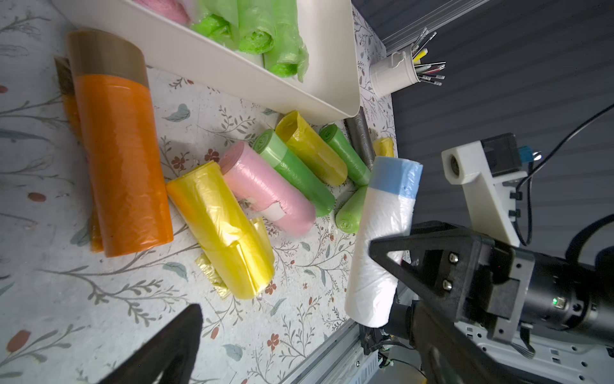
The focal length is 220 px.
Q1. Which way to the pink roll located at [254, 181] from the tool tip, left or right?
A1. Left

Q2. How far must I translate sideways so my jaws align with the yellow roll located at [233, 239]?
A2. 6.7 cm left

Q3. How far ahead of the fingertips, along the approach axis, is the orange roll located at [107, 61]?
A3. 11.0 cm

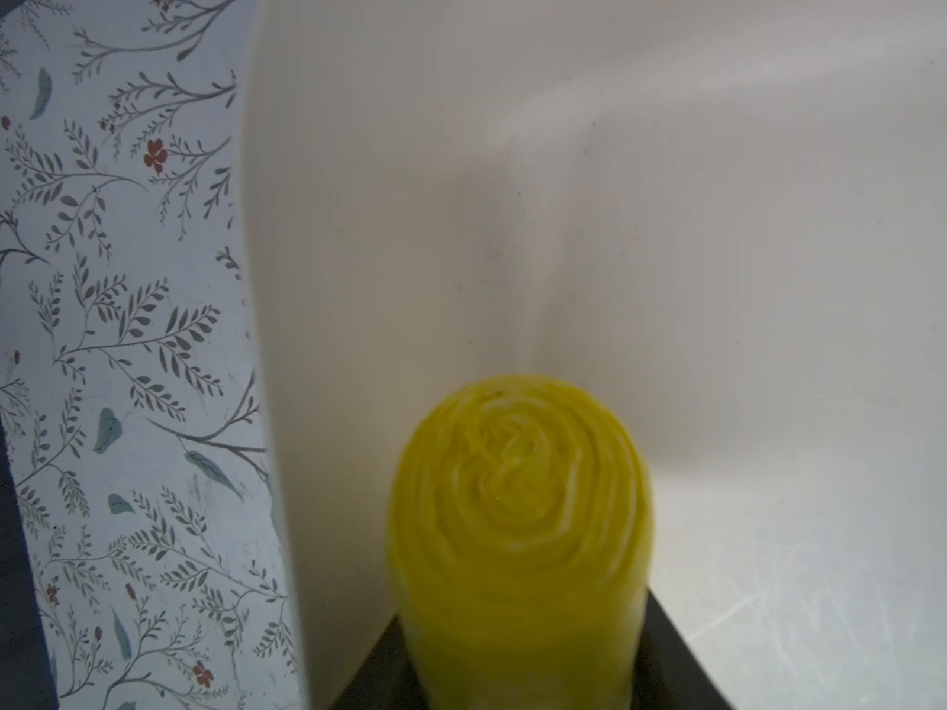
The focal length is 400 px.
Q4. Which way to the flowery table cover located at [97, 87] from the tool tip, left or right?
A4. Left

Q5. How far ahead of the fingertips, along the approach axis, is the flowery table cover?
A5. 16.1 cm

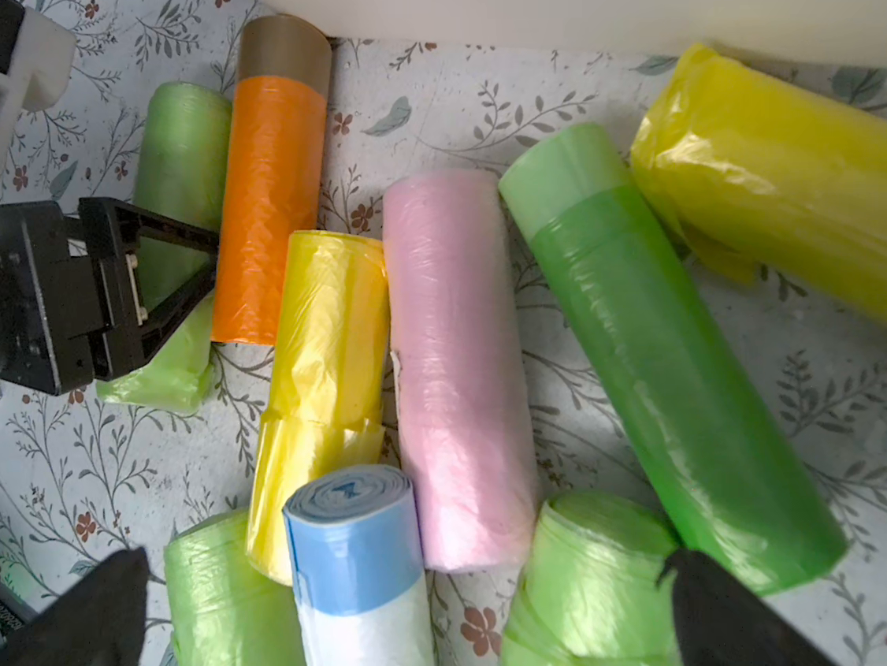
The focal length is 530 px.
Q6. Which way to the blue-and-white roll located at [350, 517] from the tool tip, left or right?
A6. Left

Q7. How far ahead of the fingertips, along the approach axis, is the blue-and-white roll located at [350, 517]?
A7. 6.0 cm

